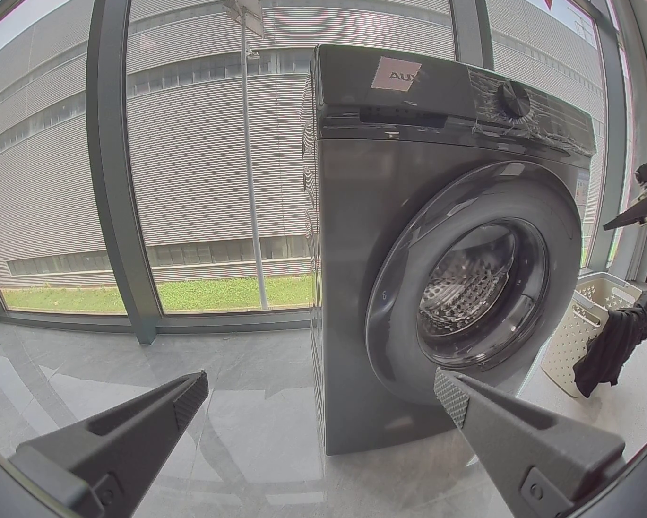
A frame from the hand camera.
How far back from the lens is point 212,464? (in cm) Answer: 49.1 cm.
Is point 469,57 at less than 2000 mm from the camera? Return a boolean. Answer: True
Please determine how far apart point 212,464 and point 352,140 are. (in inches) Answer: 30.8 in.
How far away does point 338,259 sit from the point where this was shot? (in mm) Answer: 330 mm.
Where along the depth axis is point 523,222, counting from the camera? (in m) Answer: 0.344 m.
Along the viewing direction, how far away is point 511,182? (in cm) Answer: 30.3 cm.
